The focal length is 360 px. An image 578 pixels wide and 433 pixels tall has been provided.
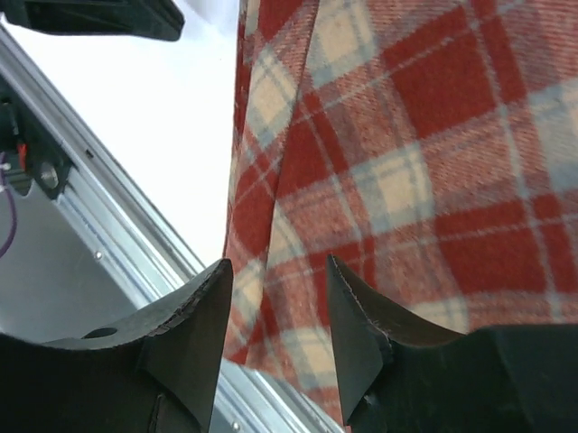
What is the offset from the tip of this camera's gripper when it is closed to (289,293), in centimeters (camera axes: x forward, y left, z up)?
(10.6, -0.4, -3.4)

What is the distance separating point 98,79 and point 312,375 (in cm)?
31.3

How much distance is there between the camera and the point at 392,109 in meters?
0.190

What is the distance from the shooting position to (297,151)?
8.54 inches

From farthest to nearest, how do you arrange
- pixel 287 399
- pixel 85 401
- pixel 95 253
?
pixel 95 253, pixel 287 399, pixel 85 401

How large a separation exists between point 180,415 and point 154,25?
0.692 feet

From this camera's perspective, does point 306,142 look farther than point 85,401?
Yes

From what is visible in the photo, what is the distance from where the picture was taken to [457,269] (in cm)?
19.2

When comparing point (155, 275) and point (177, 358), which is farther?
point (155, 275)

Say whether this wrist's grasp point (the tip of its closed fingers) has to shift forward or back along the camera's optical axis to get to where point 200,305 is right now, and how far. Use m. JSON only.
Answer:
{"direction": "back", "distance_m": 0.051}

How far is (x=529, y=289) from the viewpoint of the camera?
0.559ft

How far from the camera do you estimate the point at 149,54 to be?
11.09 inches

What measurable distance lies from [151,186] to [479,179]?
0.270 metres

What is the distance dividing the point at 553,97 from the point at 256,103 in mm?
154

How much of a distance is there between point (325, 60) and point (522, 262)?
14.6 cm

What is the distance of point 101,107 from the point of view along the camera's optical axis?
332 mm

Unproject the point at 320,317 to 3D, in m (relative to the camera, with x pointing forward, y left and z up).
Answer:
(0.242, -0.020, -0.066)

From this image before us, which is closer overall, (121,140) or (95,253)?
(121,140)

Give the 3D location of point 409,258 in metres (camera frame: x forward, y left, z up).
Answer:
(0.207, -0.069, -0.023)

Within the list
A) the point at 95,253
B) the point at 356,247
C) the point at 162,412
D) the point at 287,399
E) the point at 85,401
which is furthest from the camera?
the point at 95,253

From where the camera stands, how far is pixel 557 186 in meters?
0.160

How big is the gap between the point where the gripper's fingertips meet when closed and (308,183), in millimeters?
84

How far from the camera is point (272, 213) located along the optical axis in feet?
0.773

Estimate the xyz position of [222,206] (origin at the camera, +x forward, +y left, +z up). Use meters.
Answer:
(0.291, 0.055, 0.011)

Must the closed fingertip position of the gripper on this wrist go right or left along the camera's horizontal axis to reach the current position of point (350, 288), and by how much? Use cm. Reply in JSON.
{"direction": "right", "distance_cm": 2.3}

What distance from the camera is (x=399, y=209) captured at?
0.205 m

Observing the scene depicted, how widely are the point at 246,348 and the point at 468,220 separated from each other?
170 millimetres
